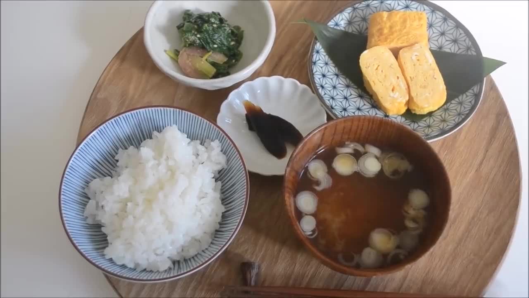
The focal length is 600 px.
Pixel (x=211, y=51) or the wooden soup bowl at (x=380, y=140), farther from camera?
pixel (x=211, y=51)
Tell me the distance from the viewpoint to the bowl of white rice at (x=154, y=193). Give it in centimetres. Just the number.
37.9
Which has the larger depth value, pixel (x=113, y=6) or the white scalloped dish?
pixel (x=113, y=6)
I'd like the distance from the camera to pixel (x=21, y=160). Give it in centimetres. Just the number.
53.1
how far between the wooden soup bowl at (x=380, y=140) and the white scalloped dish at (x=275, y=104)
Give it in centimetres. Just the number.
9.2
Please report the distance between the lens and pixel (x=71, y=125). Give it in centimetres. Just the number.
54.1
need distance pixel (x=211, y=51) to the bowl of white rice at (x=154, y=193)
Give it in centimetres. Just the number.
12.7
